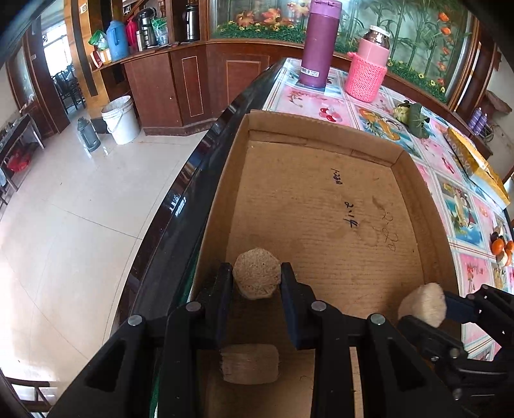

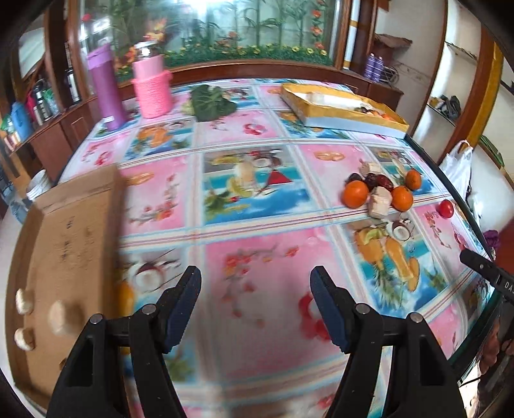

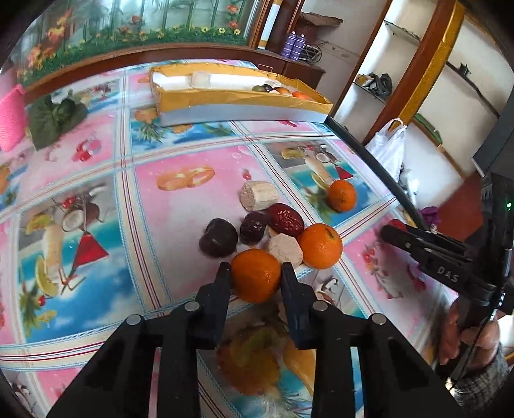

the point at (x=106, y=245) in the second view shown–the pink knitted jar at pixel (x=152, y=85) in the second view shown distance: 345 mm.
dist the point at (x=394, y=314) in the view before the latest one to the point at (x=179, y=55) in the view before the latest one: 1460 mm.
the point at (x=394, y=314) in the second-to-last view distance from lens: 138 mm.
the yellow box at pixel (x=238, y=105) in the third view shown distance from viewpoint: 220 mm.
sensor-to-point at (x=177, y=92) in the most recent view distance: 168 mm.
